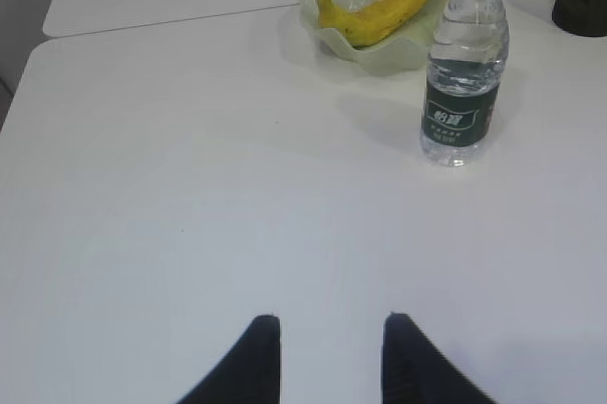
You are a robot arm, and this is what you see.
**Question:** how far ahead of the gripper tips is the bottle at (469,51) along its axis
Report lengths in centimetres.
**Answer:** about 28.8 cm

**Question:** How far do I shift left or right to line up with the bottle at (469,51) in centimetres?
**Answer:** right: 10.4 cm

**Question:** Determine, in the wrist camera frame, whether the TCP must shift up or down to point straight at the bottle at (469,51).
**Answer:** up

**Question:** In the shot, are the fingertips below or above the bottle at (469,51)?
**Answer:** below

